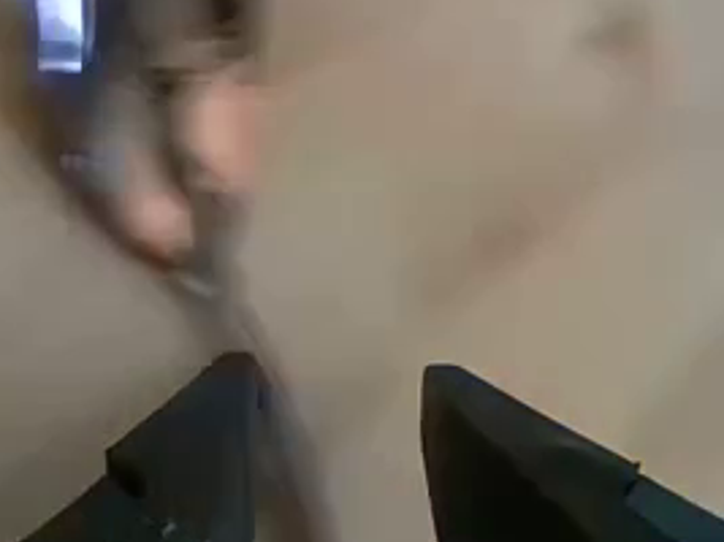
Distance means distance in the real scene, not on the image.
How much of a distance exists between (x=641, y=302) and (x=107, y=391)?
12.0 centimetres

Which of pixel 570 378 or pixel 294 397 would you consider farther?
pixel 570 378

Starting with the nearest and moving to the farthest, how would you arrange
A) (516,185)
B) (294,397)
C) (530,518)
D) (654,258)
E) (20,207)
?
(530,518) < (20,207) < (294,397) < (516,185) < (654,258)

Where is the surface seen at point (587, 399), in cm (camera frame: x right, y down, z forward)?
(4.2, 2.4, 17.3)

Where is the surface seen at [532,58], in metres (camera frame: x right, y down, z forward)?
(0.030, -0.038, 0.160)

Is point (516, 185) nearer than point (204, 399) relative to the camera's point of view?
No

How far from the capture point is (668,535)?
0.222 feet

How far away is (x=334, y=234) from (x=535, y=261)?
4.8 cm

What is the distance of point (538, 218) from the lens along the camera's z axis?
16.2cm

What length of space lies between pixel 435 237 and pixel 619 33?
6.7cm

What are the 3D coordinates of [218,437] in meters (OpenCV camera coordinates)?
(-0.014, 0.016, 0.085)

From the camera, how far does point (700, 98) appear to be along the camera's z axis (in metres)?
0.201

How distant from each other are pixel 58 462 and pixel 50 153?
0.036m

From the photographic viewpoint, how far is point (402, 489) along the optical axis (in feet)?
0.457

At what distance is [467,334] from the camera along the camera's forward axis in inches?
5.89

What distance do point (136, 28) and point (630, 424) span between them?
0.129 meters

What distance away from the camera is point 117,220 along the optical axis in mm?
102

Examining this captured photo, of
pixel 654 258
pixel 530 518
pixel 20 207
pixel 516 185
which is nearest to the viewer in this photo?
pixel 530 518

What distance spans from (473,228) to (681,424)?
7.9 centimetres

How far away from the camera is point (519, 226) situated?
0.519 feet

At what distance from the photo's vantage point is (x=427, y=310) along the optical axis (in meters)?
0.143

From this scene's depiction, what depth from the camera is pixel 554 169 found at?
165mm

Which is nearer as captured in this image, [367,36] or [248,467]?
[248,467]
